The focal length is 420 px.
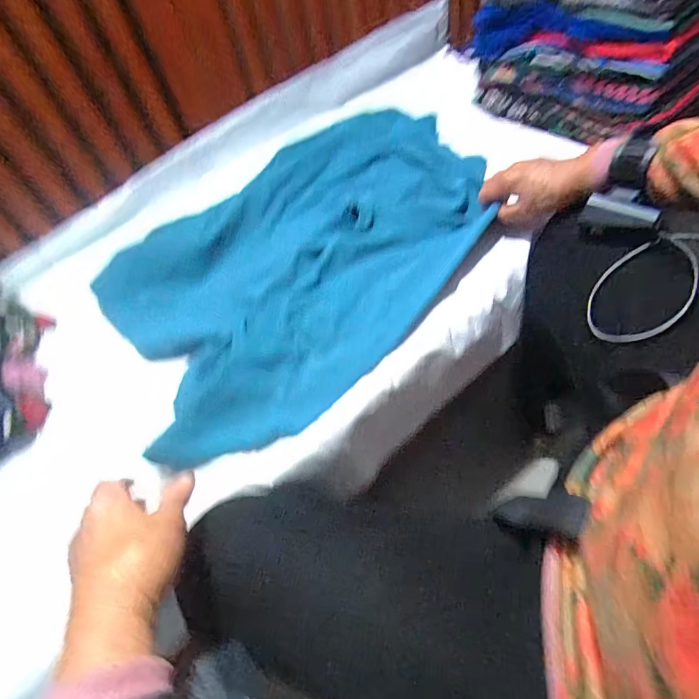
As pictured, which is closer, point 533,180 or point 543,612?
point 543,612

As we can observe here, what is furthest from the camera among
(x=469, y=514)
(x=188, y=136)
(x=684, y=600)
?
(x=188, y=136)

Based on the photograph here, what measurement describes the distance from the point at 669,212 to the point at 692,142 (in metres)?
0.06

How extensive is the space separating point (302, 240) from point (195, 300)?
157 millimetres

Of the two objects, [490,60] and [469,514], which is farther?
[490,60]

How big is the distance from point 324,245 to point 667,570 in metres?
0.46

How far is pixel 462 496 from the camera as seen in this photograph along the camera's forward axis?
1.557 feet

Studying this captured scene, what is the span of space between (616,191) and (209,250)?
19.05 inches

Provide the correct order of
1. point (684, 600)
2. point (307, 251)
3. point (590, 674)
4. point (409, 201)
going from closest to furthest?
1. point (684, 600)
2. point (590, 674)
3. point (307, 251)
4. point (409, 201)

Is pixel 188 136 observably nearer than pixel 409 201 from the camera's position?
No

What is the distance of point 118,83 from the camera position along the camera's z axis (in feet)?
1.83

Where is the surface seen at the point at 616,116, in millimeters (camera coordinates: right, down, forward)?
(388, -339, 604)

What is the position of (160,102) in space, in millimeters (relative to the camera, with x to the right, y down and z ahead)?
(-278, -362, 612)

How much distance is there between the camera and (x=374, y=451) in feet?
1.63

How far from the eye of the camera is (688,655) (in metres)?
0.14

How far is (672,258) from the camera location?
41.4 cm

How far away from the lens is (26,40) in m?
0.48

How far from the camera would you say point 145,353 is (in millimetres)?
492

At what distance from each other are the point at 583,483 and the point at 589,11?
63.6cm

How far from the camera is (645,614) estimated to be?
0.532 feet

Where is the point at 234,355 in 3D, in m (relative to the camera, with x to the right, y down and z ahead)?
(-0.125, 0.007, 0.452)

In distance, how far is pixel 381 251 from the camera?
54.0 centimetres

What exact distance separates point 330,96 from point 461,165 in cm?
34.3
